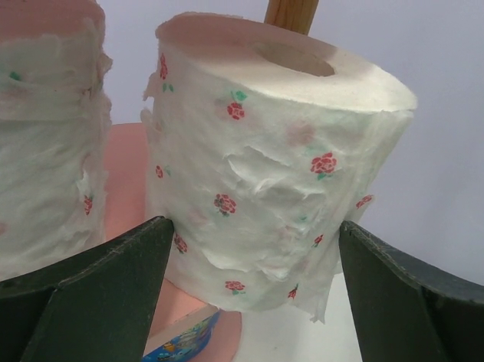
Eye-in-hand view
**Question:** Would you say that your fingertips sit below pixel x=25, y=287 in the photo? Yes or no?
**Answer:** No

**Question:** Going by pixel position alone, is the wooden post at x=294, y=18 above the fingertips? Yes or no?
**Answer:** Yes

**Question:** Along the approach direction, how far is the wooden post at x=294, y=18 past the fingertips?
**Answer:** 12.6 cm

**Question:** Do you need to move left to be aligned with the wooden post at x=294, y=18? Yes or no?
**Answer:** No

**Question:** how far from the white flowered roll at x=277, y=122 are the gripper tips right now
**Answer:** 6.1 cm

